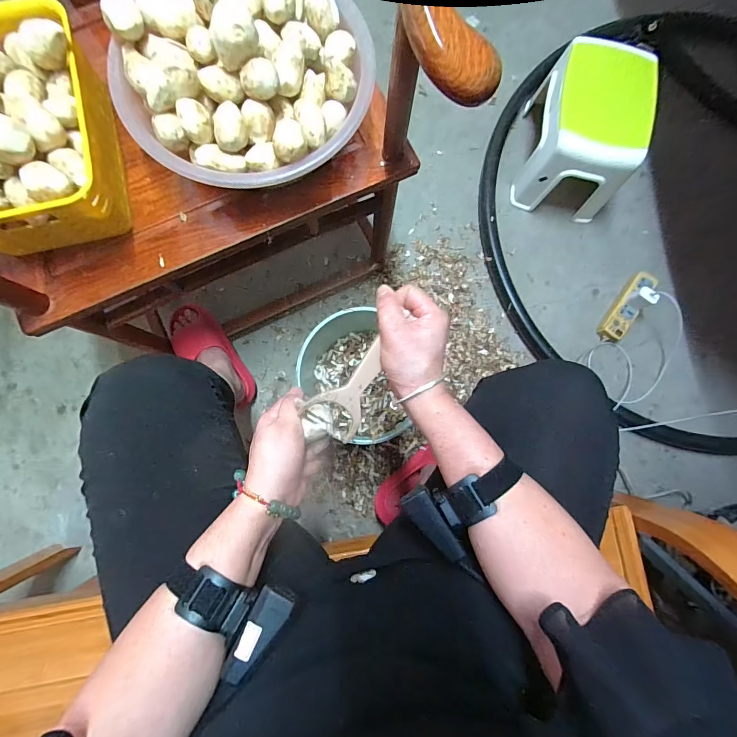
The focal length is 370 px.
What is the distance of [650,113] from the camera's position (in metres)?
0.761

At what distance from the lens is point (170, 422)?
0.342 metres

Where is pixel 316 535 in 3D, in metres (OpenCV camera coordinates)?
(-0.116, 0.372, 0.815)

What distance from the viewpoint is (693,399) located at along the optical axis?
0.861 metres

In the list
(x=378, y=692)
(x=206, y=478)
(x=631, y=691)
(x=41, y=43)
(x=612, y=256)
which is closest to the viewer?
(x=631, y=691)

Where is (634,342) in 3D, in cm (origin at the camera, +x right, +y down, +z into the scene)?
(66.2, -6.5, 91.0)

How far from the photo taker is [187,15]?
16.02 inches

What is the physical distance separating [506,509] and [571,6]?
1424mm

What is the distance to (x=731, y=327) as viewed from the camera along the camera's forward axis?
1130 millimetres

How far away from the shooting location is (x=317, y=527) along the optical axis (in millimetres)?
818

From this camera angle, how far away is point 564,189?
2.892 feet

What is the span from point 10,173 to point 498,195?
3.084 feet

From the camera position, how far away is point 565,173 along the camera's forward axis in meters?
0.821

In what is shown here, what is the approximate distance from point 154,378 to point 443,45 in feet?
1.269

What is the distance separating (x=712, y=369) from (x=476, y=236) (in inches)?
26.93

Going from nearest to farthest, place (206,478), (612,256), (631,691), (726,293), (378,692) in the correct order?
1. (631,691)
2. (378,692)
3. (206,478)
4. (612,256)
5. (726,293)

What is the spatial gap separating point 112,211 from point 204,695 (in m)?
0.505

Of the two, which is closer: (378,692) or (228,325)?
(378,692)

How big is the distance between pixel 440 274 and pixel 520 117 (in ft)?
1.618

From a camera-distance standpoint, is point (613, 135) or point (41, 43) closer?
point (41, 43)

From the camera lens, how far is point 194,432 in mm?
355

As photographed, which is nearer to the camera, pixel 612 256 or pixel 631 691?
pixel 631 691

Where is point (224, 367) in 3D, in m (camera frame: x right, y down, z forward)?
(-0.275, -0.002, 0.697)
